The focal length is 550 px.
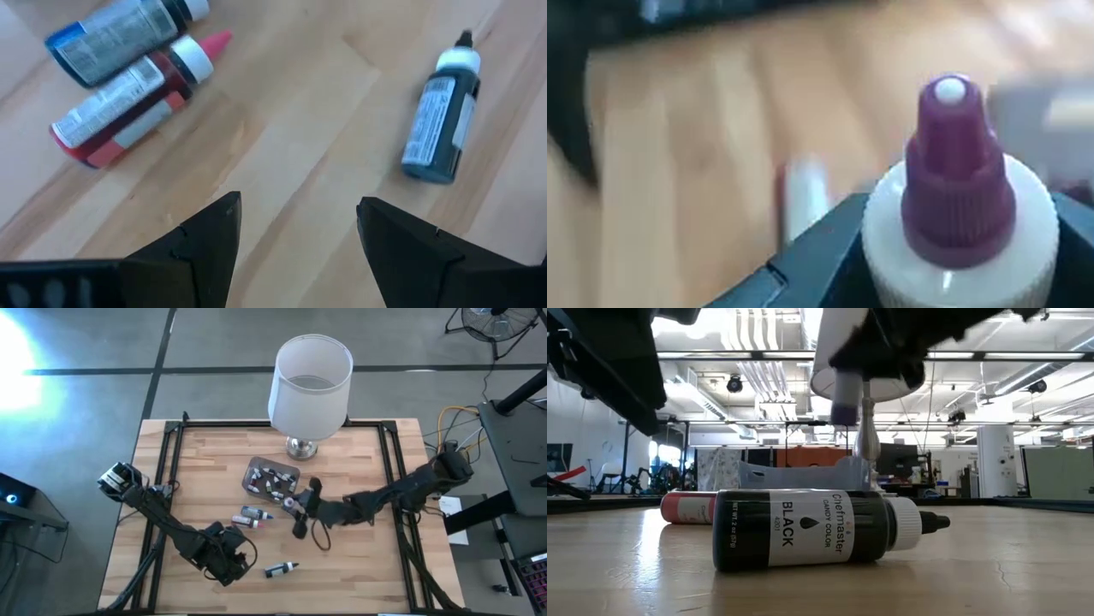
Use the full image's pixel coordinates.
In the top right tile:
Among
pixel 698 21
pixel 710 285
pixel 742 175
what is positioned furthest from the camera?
pixel 698 21

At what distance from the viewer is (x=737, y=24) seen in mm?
541

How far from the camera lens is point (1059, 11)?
19.46 inches

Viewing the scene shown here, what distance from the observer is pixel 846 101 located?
0.431 meters

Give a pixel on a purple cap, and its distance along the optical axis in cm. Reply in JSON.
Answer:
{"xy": [959, 173], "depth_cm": 7.1}

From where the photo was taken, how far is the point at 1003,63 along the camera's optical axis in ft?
1.453

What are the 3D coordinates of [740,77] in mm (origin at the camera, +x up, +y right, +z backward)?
(65, -64, -474)

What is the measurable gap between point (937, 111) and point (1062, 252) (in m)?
0.041

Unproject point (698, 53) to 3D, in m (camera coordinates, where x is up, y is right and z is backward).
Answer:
(0.090, -0.105, -0.509)

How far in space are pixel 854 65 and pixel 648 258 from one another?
22.3 cm

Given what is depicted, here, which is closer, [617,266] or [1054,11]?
[617,266]

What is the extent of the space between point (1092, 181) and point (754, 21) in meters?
0.348

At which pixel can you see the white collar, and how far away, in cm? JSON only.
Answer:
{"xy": [959, 305], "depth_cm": 7.5}

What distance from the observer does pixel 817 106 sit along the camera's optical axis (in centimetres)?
43.2

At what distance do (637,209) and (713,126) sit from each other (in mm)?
86

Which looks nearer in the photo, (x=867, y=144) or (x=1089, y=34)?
(x=867, y=144)

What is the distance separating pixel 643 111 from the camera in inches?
17.94

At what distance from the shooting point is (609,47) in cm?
53.4

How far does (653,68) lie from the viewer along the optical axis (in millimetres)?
499
